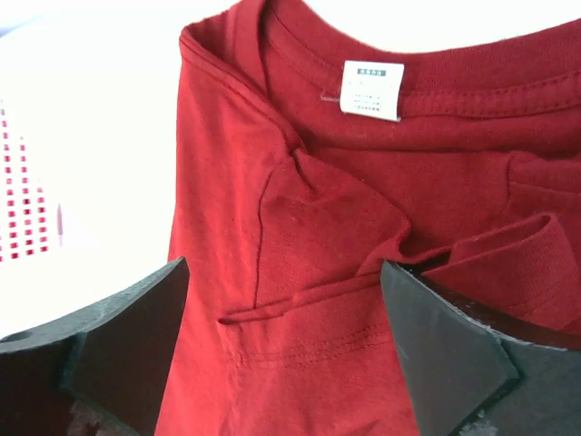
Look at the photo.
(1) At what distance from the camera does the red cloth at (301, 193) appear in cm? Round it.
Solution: Approx. 16 centimeters.
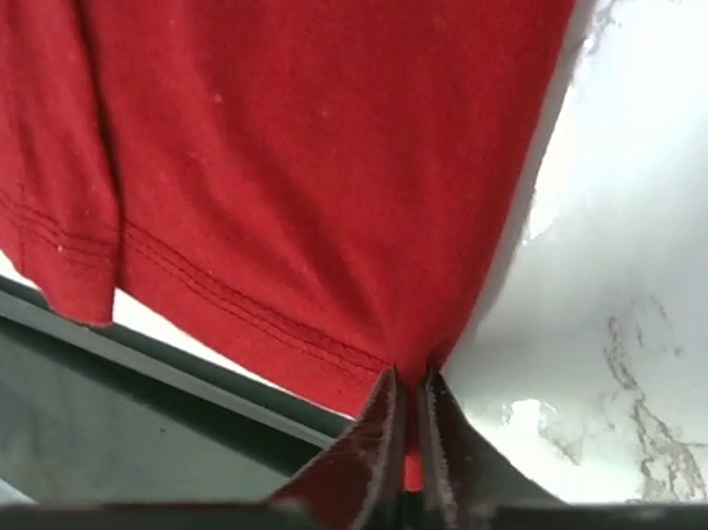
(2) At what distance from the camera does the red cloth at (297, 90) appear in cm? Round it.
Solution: Approx. 12 centimeters.
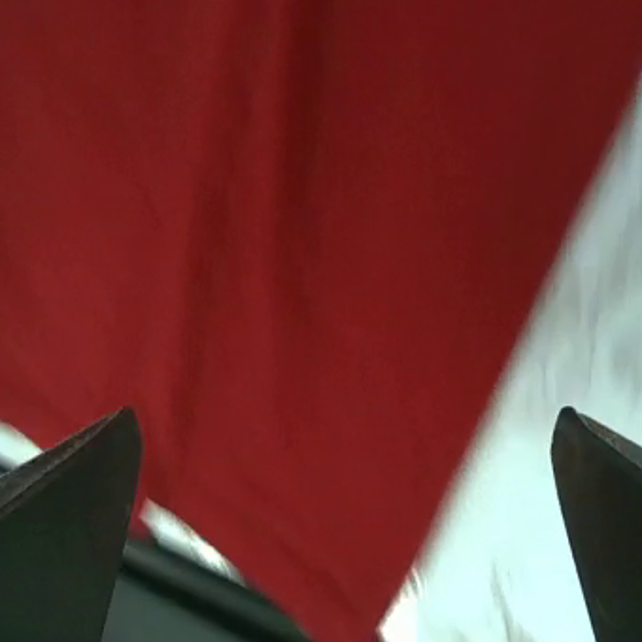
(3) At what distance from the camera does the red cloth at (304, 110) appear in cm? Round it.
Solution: Approx. 22 centimeters.
